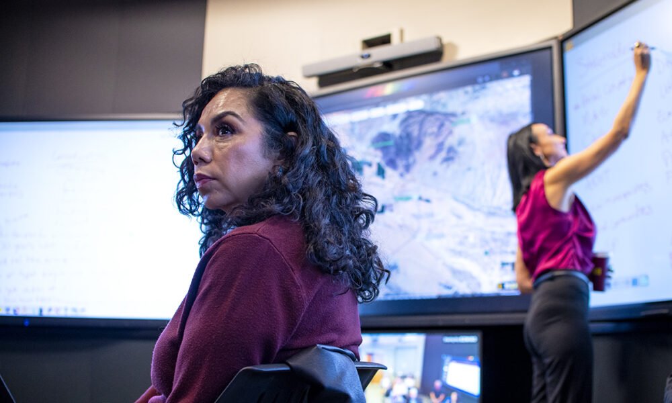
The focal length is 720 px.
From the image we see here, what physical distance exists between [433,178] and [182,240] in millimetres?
1175

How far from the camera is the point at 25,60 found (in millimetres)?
4148

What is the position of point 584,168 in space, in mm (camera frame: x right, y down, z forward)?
(816, -107, 2359)

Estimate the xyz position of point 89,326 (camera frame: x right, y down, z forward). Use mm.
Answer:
(-1108, 559, 3230)

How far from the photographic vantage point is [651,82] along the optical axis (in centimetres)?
251

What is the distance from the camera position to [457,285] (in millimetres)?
3088

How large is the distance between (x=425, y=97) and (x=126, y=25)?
195 cm

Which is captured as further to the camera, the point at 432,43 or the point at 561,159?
the point at 432,43

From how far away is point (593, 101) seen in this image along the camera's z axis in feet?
9.13

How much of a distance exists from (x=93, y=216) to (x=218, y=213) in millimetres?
1797

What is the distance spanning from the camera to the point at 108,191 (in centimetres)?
338

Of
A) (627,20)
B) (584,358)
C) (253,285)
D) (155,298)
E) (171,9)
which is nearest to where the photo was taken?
(253,285)

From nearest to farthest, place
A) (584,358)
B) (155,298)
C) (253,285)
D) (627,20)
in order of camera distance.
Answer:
(253,285)
(584,358)
(627,20)
(155,298)

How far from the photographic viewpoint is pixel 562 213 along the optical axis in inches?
92.1

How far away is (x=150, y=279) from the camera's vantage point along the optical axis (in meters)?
3.25

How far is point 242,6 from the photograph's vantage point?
14.0ft

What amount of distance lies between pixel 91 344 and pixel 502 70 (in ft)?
7.47

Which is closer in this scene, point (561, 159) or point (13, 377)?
point (561, 159)

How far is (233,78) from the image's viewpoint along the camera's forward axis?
63.4 inches

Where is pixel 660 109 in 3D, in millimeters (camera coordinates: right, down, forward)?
(1113, -315, 2471)

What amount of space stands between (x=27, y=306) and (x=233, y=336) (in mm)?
2580

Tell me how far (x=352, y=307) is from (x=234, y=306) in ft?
1.04

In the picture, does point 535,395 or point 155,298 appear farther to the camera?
point 155,298
